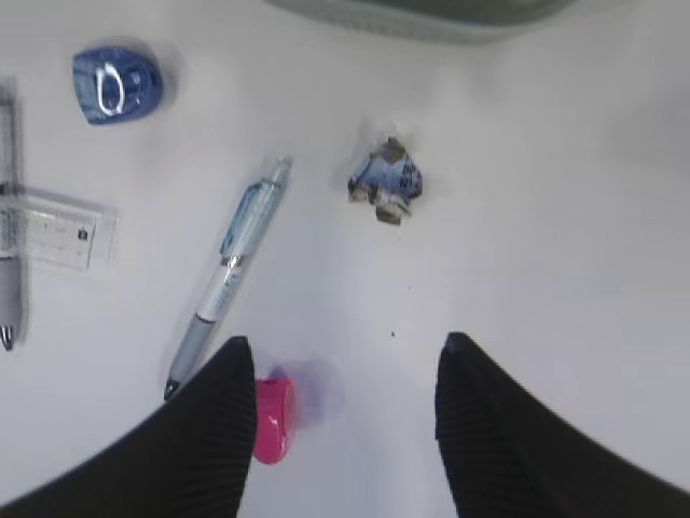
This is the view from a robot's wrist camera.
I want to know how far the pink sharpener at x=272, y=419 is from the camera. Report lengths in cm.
Around 26.6cm.
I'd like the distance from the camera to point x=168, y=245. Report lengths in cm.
Point x=168, y=245 sits about 29.1cm away.
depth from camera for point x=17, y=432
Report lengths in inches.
Its depth is about 12.4in.
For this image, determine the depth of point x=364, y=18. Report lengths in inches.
10.5in or so.
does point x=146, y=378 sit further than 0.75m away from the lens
no
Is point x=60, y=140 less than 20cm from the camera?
no
